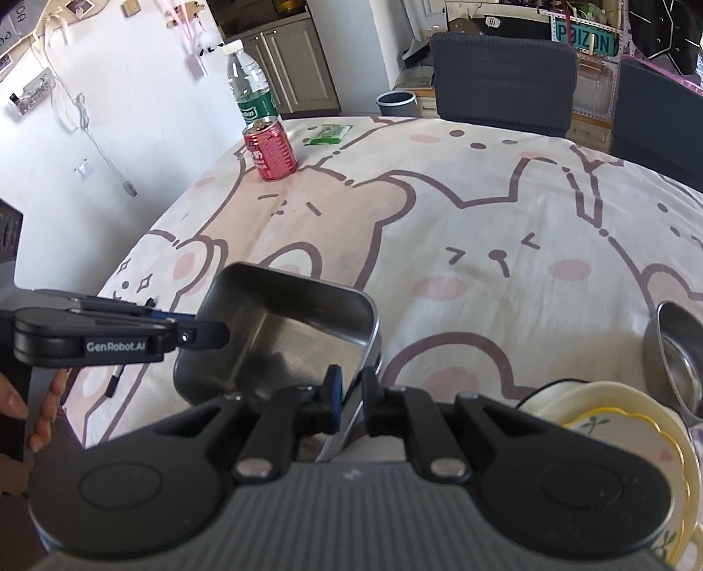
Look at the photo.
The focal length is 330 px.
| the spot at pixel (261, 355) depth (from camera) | 225 mm |
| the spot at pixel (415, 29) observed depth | 1697 mm |
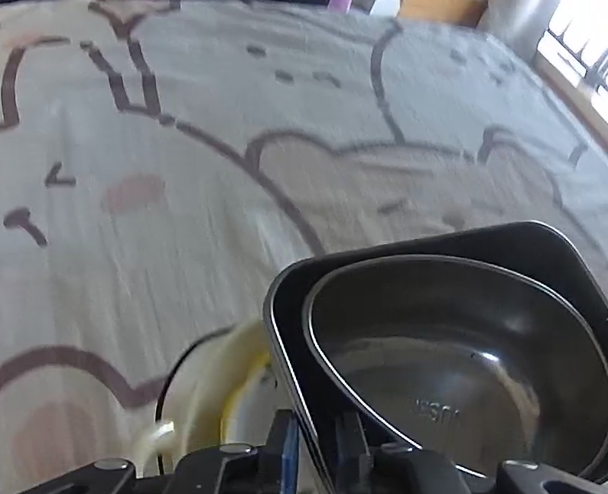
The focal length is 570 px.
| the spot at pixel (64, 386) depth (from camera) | 274 mm |
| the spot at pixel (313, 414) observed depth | 145 mm |
